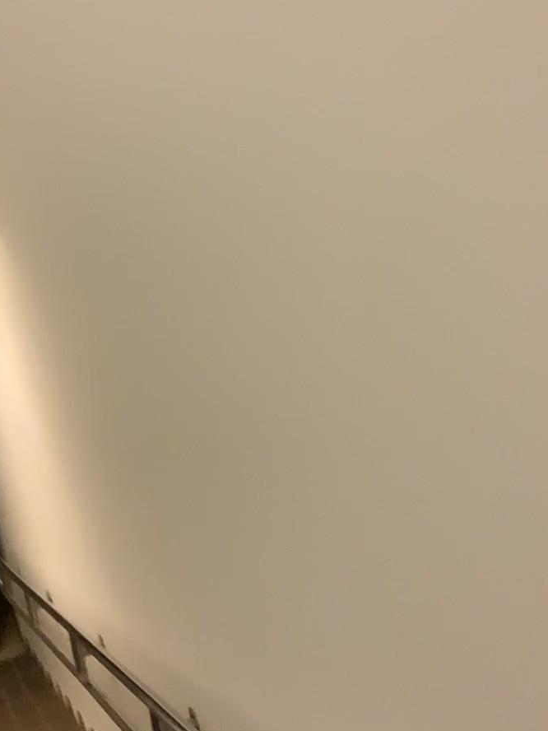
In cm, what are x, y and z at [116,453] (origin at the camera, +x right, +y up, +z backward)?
(-34, -19, -286)

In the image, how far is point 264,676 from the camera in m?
2.11

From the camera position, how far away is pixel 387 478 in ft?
4.54

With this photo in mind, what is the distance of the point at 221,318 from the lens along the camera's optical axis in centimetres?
184

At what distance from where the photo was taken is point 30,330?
3.98m

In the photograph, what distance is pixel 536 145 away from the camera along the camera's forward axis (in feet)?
3.07

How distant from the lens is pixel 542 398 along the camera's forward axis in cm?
102

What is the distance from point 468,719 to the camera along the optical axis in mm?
1351

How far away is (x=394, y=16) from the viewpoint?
3.58ft

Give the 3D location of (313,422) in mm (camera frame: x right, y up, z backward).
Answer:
(48, -68, -1564)

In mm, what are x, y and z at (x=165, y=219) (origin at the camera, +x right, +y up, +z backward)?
(-164, 222, -1989)

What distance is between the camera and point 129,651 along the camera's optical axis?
3422mm

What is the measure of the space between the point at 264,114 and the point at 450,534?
51 cm
